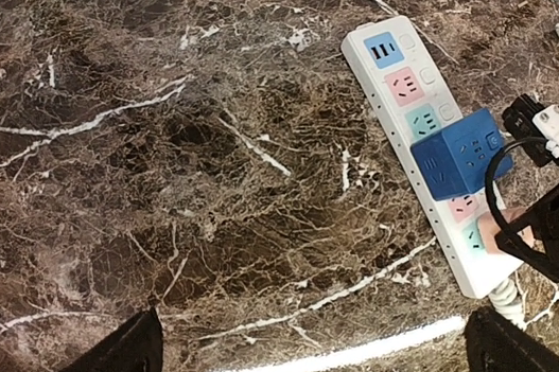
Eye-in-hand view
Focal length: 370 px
I need to move sideways to line up with the blue cube at pixel (452, 158), and the move is 10.9 centimeters to the right.
The straight-line distance between the gripper tips and the white strip at pixel (381, 348) is 27.5 centimeters.
From the lens, the blue cube at pixel (452, 158) is about 27.4 centimeters away.
